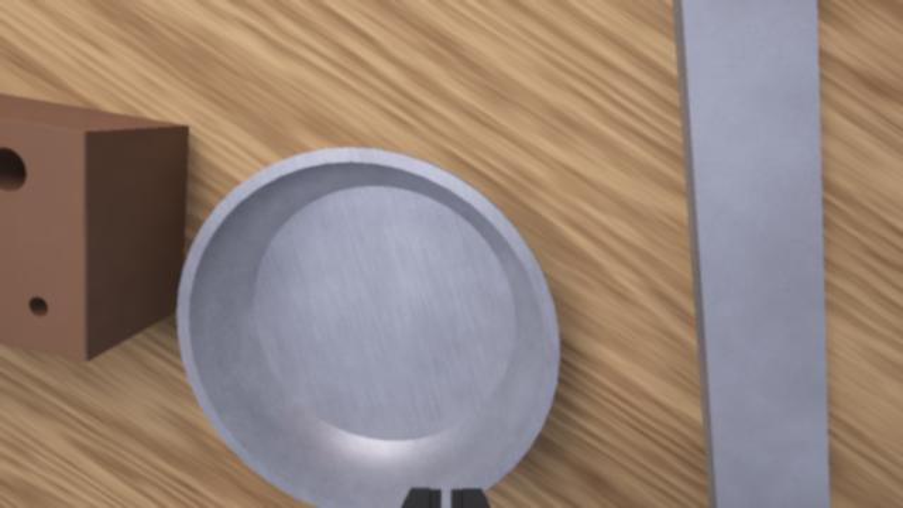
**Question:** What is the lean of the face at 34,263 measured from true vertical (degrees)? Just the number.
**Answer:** 90

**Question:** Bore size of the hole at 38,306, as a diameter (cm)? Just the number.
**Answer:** 0.6

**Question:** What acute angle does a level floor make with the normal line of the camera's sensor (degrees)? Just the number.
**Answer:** 74

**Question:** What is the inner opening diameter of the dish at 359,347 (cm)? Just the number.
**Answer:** 11.0

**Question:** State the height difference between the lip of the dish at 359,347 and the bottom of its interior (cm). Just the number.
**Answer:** 2.4

